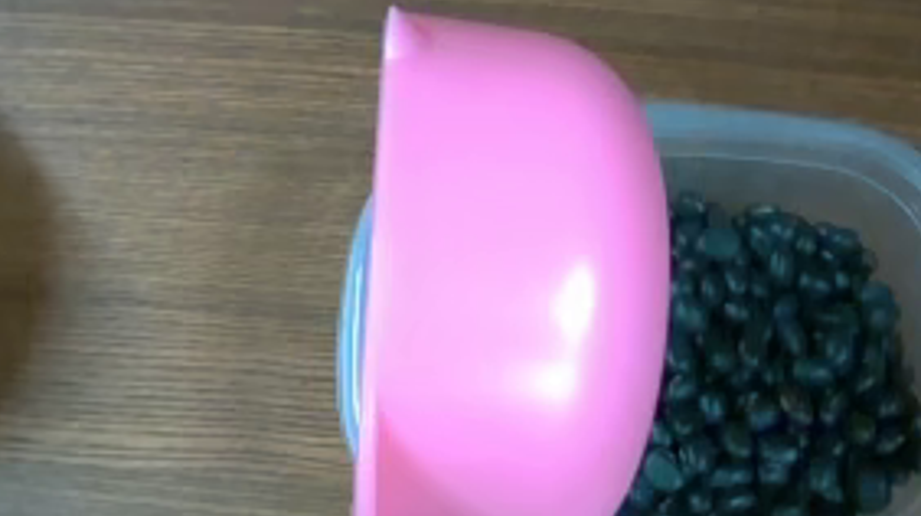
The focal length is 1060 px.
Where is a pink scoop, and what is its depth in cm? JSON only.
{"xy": [517, 200], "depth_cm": 10.6}
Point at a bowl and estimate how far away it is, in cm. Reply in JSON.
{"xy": [844, 174], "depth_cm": 27.9}
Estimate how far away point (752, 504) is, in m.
0.268
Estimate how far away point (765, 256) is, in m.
0.293
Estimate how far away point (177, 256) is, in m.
0.349
